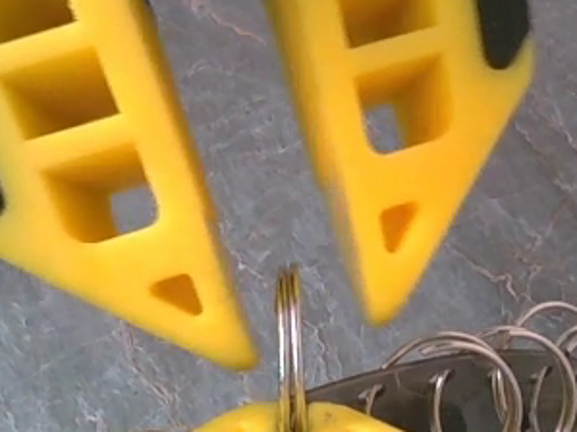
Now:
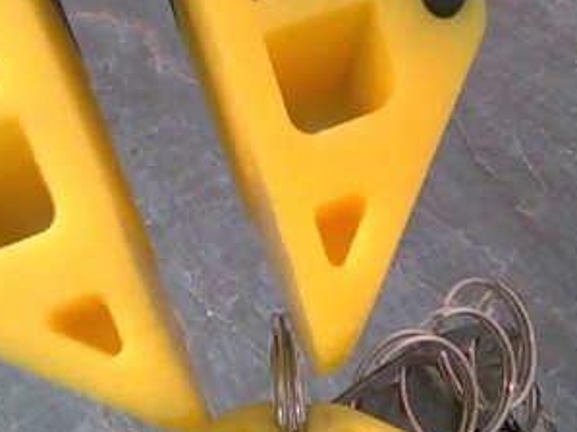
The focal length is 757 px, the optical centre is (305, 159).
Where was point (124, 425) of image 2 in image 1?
[153, 373]
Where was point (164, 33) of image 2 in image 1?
out of view
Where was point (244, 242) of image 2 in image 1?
[277, 195]
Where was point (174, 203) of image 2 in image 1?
[207, 151]
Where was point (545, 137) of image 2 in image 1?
out of view
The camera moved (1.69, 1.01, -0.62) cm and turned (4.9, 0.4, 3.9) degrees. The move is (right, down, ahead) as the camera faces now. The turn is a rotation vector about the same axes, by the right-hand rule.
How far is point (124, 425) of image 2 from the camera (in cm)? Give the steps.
Same point in image 1: (153, 373)
Lens distortion: small
Corrected for the turn = (153, 373) rotated by (-4.9, -0.4, -3.9) degrees = (161, 456)
Disparity in x = 161 - 124 = 37 px
Pixels from centre = 161 - 305 = -144 px
Depth = (focal length * move right - pixels from centre * move ahead) / disparity = (757 * 1.69 - (-144) * (-0.62)) / 37 = (1279.33 - 89.28) / 37 = 1190.05 / 37 = 32.2 cm
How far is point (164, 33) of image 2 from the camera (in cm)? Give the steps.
Same point in image 1: out of view, so can't triangulate
Depth ≈ 54.5 cm
